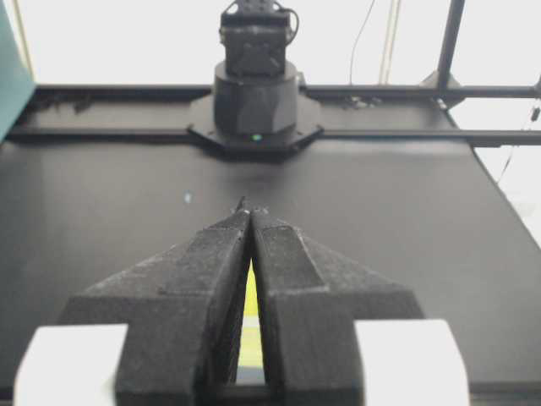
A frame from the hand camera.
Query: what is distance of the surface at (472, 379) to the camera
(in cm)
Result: approx. 8.7 cm
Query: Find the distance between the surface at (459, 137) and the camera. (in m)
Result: approx. 0.877 m
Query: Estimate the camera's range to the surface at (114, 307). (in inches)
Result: approx. 3.9 in
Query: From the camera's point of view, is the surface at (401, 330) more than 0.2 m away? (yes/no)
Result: no
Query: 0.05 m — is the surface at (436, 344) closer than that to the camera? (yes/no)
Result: no
